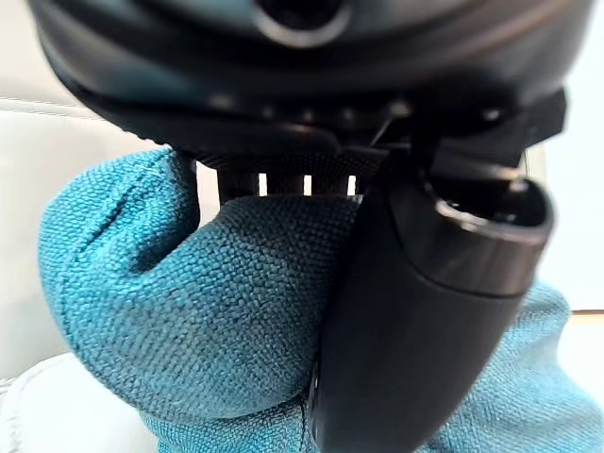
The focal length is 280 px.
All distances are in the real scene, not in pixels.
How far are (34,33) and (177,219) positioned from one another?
10.12 inches

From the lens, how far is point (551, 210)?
0.05m

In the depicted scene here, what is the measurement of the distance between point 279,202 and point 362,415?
52 mm

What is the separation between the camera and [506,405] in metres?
0.08

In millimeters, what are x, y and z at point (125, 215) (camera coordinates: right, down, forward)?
(-41, -6, 62)

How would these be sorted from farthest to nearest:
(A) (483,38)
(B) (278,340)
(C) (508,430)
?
(C) (508,430), (B) (278,340), (A) (483,38)

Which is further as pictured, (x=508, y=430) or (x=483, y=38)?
(x=508, y=430)

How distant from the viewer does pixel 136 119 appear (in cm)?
5.3

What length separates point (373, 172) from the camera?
0.07 metres

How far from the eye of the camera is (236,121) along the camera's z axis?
2.05 inches

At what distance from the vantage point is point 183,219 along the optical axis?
0.06 meters

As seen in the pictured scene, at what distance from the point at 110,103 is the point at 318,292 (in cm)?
5.4

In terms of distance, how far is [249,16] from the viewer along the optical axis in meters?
0.04

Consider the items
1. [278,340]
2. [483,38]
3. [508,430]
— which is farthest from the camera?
[508,430]

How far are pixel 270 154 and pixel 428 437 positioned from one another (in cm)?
7.4

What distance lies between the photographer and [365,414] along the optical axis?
0.06 metres

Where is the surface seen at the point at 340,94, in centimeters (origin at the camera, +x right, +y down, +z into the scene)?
(0.5, -2.5, 4.8)

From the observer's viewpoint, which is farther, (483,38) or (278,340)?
(278,340)

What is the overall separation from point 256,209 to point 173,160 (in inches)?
0.95

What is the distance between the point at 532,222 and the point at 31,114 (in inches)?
11.26

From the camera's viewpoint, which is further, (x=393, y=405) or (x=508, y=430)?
(x=508, y=430)

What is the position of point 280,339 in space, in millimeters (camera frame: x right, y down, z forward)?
(-7, 22, 62)

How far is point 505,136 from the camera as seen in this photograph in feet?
0.17
